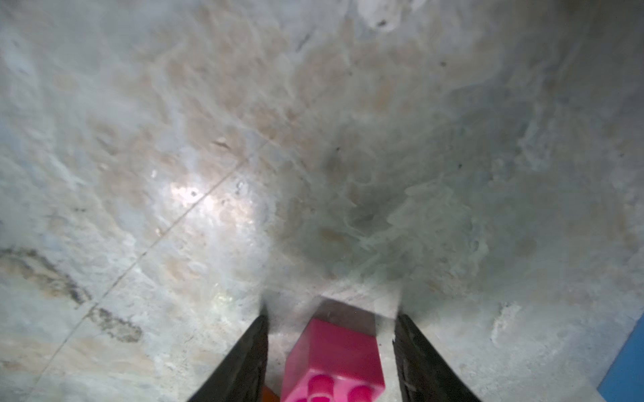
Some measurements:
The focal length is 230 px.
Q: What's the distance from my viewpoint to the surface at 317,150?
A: Its depth is about 2.6 inches.
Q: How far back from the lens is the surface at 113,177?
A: I'd estimate 2.6 inches.
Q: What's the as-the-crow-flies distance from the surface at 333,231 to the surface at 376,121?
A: roughly 1.4 inches
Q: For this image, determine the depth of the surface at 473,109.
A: The camera is 2.4 inches from the surface at 473,109.
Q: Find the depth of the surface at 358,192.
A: Estimated at 2.8 inches.
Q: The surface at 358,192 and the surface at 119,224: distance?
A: Roughly 3.0 inches in a straight line.
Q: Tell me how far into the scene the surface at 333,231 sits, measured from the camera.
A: About 3.0 inches from the camera.
